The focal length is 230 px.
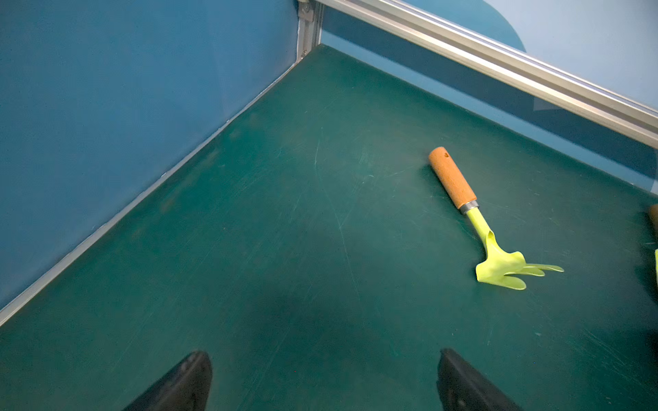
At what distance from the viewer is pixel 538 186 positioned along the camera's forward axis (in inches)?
12.46

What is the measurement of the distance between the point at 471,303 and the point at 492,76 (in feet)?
1.040

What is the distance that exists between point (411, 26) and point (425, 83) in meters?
0.098

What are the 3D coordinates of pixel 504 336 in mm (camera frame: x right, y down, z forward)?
(161, 98, 207)

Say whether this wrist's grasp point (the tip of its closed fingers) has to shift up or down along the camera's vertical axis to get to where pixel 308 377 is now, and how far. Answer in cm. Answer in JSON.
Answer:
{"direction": "down", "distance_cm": 5.7}

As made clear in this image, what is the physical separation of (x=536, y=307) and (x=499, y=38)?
1.148 ft

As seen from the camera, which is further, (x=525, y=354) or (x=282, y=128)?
(x=282, y=128)

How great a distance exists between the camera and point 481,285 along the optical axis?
22.8 centimetres

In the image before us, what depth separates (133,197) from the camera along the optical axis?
9.58 inches

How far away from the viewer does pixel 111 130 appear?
20.2 centimetres

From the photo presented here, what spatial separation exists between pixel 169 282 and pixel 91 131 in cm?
13.4

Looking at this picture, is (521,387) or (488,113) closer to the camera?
(521,387)

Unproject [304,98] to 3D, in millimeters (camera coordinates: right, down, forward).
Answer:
(-30, -162, 328)

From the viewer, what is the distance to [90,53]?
172 mm

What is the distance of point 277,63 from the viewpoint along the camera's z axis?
0.388 metres

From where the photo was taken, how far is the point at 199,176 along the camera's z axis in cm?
23.8

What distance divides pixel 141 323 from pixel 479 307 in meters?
0.284

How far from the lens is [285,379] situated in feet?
0.544

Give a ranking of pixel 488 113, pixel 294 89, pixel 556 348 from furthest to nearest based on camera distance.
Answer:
pixel 488 113 > pixel 294 89 > pixel 556 348

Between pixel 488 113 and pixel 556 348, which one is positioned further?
pixel 488 113

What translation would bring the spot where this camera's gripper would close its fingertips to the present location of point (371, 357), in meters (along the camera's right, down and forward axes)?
(0.036, 0.051, 0.086)

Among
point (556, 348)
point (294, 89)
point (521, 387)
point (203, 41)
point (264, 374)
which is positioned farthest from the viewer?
point (294, 89)

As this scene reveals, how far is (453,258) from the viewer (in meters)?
0.237

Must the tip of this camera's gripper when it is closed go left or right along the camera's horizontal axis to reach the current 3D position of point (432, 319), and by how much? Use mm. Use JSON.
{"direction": "right", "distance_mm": 95}

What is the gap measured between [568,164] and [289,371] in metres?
0.477

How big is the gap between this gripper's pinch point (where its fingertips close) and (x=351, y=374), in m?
0.100

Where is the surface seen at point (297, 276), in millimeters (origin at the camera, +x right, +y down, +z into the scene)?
(-24, 47, 203)
